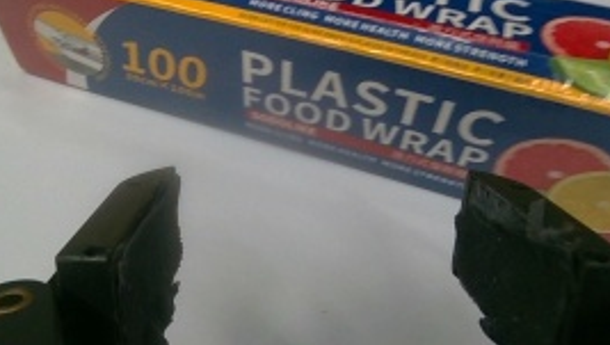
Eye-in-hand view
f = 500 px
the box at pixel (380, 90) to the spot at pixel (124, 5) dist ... 9.2 cm
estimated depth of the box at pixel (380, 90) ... 16.0 cm
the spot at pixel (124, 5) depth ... 16.8 cm
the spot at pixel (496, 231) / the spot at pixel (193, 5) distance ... 12.1 cm
